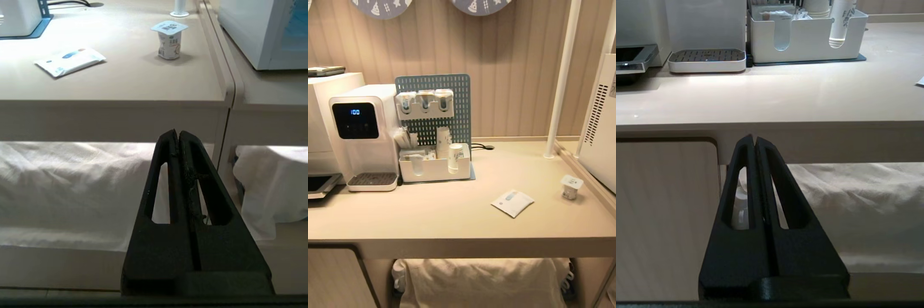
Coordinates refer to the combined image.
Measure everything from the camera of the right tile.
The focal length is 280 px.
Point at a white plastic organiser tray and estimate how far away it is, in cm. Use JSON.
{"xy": [805, 39], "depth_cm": 67.7}
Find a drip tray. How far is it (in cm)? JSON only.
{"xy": [707, 61], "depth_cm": 66.2}
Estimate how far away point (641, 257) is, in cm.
76.6
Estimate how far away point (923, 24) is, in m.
0.978
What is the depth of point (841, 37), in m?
0.684
